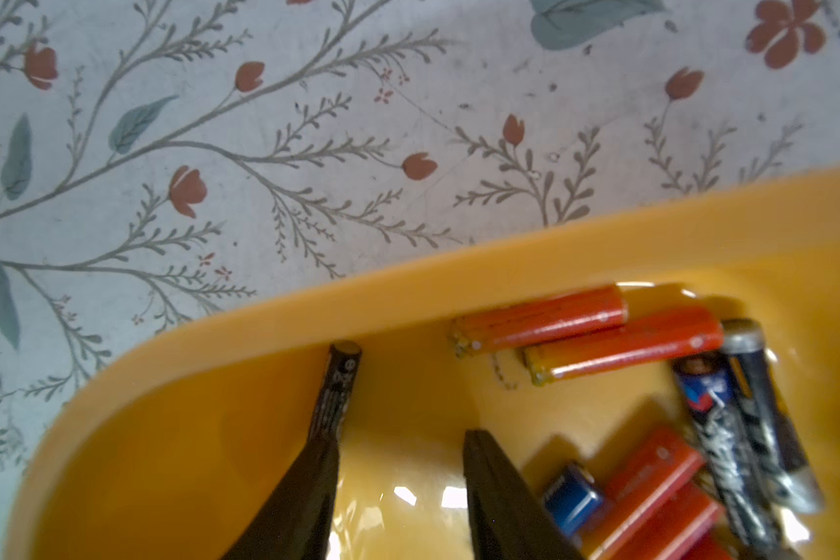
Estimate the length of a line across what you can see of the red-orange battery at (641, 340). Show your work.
True span ≈ 4.7 cm
Endpoints: (528, 368), (720, 322)
Span in the image = √((720 - 528)² + (368 - 322)²) = 197 px
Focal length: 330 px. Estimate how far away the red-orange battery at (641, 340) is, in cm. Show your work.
Depth = focal length × true span / span in the image = 330 × 4.7 / 197 = 7.9 cm
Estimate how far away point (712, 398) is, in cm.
7.8
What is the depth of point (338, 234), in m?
0.103
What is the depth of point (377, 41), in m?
0.097
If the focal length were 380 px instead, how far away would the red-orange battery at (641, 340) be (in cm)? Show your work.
Depth = focal length × true span / span in the image = 380 × 4.7 / 197 = 9.1 cm
